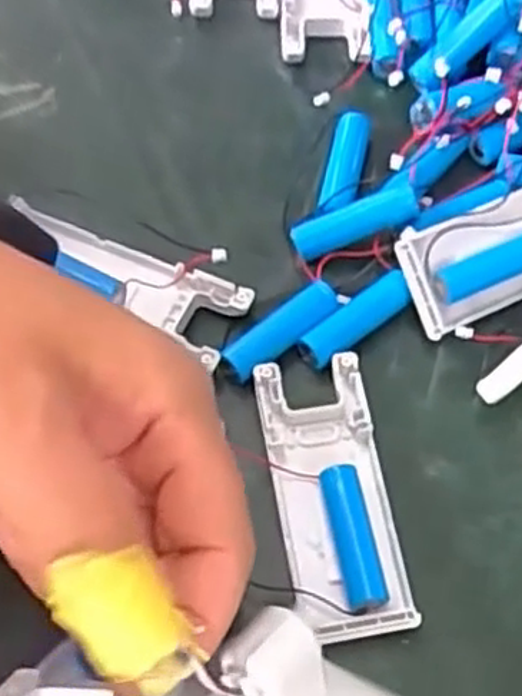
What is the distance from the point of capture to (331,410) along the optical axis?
1.097ft

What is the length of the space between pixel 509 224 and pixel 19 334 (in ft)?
0.727

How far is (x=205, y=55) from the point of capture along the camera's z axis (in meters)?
0.436

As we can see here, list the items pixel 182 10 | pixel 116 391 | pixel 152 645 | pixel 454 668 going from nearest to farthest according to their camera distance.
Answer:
pixel 152 645 < pixel 116 391 < pixel 454 668 < pixel 182 10

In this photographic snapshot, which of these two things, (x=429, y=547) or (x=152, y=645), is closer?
(x=152, y=645)

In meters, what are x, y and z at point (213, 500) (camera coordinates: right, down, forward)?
(-0.011, 0.036, 0.210)

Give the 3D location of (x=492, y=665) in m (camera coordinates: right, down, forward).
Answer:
(0.079, 0.107, 0.292)

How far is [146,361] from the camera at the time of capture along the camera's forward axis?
208 millimetres

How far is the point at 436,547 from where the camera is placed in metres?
0.314

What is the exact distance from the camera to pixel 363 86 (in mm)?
417

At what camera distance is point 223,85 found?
0.425 m

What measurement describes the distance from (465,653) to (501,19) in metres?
0.254

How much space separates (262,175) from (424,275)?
9.2 cm

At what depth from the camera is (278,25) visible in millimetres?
441

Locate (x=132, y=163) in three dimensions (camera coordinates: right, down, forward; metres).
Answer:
(-0.054, -0.076, 0.408)

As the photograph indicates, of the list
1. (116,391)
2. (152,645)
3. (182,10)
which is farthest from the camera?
(182,10)

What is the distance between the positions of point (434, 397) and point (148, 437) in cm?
16.7

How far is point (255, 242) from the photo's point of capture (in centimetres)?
38.3

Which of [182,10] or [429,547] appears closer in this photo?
[429,547]

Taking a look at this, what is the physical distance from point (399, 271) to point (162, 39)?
0.543 ft

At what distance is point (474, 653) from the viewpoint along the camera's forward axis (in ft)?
0.965

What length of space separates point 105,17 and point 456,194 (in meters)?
0.182
